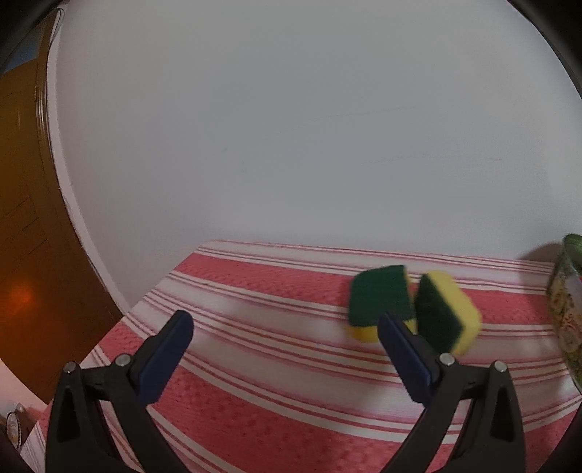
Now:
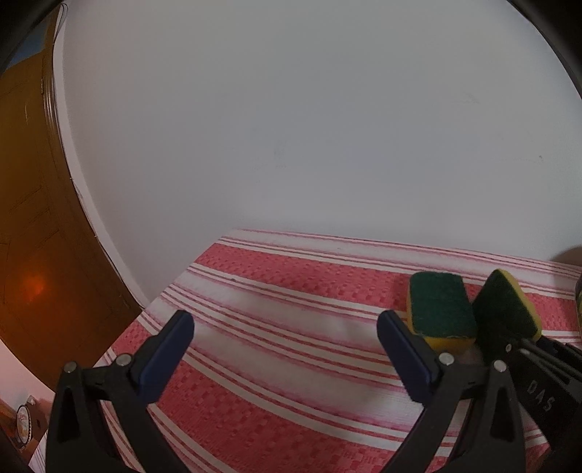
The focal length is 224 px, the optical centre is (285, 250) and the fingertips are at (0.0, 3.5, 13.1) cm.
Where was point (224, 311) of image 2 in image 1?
[207, 314]
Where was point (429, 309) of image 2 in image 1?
[369, 306]
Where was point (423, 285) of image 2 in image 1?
[366, 284]
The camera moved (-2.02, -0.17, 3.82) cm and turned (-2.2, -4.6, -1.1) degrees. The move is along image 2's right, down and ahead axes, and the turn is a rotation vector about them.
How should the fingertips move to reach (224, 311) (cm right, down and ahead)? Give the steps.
Match in image 1: (207, 314)
Lens distortion: too large to triangulate
Depth by eye ~ 22.6 cm
Right of the camera ~ -6.4 cm
Down from the camera ~ 6.4 cm
From the fingertips = (right, down, depth) - fingertips = (-6.4, 6.4, 22.6) - (0.0, 3.5, 13.1) = (-6.4, 2.9, 9.5) cm
Between the fingers? no
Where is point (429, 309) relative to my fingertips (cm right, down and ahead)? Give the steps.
Match in image 1: (369, 306)
Lens distortion: too large to triangulate
Depth by eye ~ 13.4 cm
Right of the camera ~ 10.5 cm
Down from the camera ~ 4.3 cm
From the fingertips = (right, down, depth) - fingertips = (10.5, 4.3, 13.4) - (0.0, 3.5, 13.1) = (10.5, 0.8, 0.3) cm
Between the fingers? no
